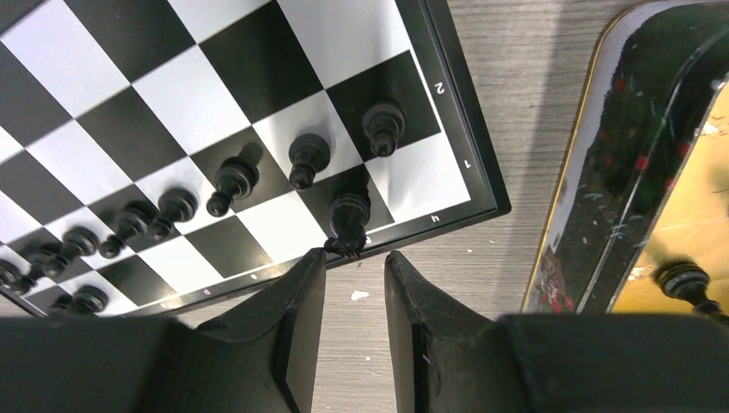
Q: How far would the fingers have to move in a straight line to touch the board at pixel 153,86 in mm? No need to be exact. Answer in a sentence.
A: That's about 97 millimetres.
